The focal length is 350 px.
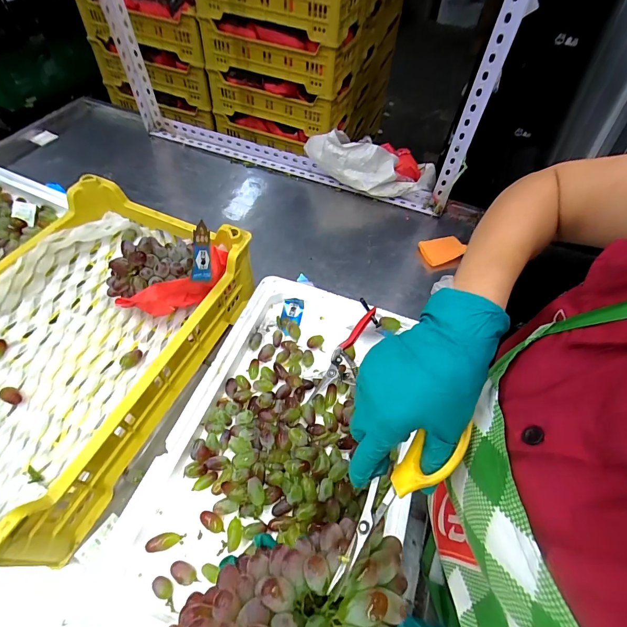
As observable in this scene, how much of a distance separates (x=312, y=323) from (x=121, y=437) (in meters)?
0.320

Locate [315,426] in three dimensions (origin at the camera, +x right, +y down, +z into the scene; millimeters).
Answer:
(4, 156, 469)

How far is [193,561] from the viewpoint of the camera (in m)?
0.380

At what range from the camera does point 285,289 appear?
586 mm

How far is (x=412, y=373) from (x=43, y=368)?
0.517 metres

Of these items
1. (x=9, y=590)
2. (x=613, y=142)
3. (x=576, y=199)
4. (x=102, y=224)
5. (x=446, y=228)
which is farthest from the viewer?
(x=446, y=228)

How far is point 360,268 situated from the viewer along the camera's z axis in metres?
0.696

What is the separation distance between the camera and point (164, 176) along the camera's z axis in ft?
2.904

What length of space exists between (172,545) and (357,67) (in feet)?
5.171

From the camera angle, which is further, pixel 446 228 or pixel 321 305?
pixel 446 228

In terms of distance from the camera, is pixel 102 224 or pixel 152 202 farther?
pixel 152 202

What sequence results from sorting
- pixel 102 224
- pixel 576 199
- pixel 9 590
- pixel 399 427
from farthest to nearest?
pixel 102 224, pixel 9 590, pixel 576 199, pixel 399 427

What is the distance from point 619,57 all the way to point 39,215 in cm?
101.5

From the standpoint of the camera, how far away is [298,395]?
48.6 centimetres

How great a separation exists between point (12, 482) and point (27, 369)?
0.508 feet

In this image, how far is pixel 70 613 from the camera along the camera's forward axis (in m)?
0.369

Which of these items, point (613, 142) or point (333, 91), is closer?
point (613, 142)

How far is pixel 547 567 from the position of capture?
0.520ft

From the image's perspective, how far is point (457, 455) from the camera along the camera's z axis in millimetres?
218

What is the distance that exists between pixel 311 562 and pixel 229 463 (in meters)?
0.239

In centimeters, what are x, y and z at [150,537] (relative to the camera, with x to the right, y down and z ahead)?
(-18.8, 25.8, 39.3)

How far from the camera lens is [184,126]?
990 mm

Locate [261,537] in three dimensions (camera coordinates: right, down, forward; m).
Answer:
(-0.042, 0.182, 0.275)
